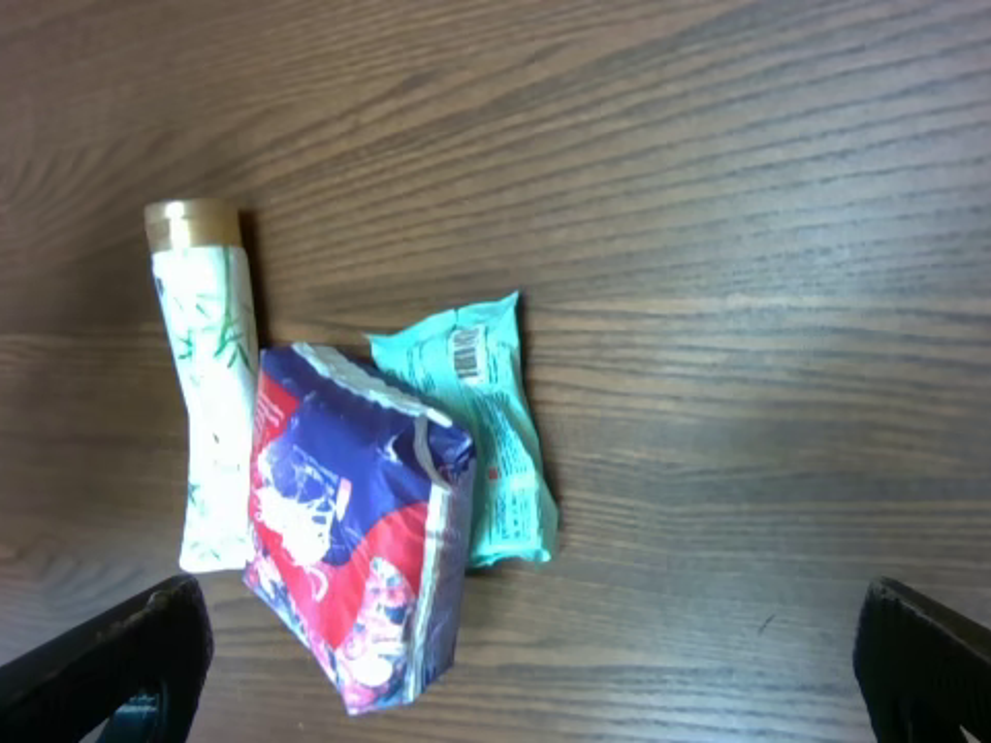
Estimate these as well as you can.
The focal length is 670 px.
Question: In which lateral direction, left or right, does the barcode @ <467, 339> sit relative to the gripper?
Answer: I'm going with left.

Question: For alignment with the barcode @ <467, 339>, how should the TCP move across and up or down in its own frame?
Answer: Shift 1.2 in left and 1.8 in down.

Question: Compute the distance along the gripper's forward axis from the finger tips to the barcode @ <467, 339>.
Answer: Roughly 8.4 in ahead of the tips.

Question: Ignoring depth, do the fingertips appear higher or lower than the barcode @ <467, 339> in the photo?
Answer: In the photo, the fingertips appear lower than the barcode @ <467, 339>.

